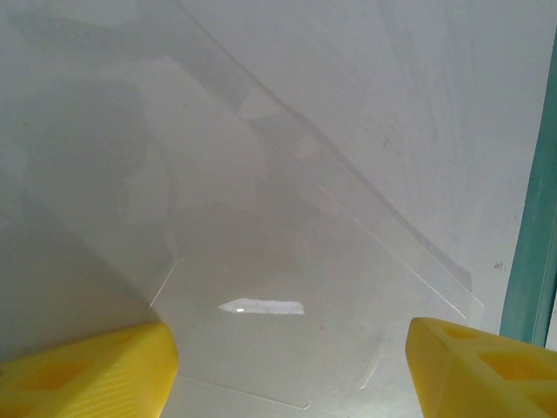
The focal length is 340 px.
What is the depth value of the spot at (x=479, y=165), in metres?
0.143 metres
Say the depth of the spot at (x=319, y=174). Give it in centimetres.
10.4 centimetres
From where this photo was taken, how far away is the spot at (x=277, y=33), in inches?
3.5 inches
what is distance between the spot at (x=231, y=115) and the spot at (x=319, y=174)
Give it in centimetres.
3.3 centimetres
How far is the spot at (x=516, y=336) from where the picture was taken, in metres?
0.188 metres
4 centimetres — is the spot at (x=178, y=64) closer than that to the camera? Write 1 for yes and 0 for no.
0
